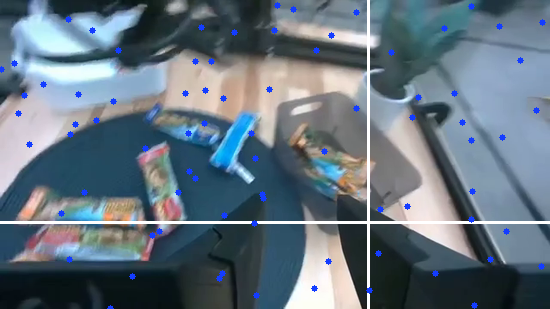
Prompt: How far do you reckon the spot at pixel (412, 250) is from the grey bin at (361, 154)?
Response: ~0.406 m

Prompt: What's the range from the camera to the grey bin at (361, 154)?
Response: ~0.454 m

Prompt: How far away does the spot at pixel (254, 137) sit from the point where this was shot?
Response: ~0.469 m

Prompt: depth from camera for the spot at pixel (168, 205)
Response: ~0.349 m

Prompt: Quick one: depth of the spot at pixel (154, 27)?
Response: ~0.262 m

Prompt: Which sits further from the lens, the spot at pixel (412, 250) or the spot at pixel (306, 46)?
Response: the spot at pixel (306, 46)

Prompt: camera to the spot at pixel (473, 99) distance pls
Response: ~2.325 m

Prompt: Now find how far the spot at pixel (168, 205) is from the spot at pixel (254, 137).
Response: ~0.182 m

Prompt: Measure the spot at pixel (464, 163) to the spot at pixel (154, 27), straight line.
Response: ~2.097 m

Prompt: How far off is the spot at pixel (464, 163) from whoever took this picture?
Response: ~1.843 m

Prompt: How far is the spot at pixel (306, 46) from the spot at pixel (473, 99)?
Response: ~2.312 m

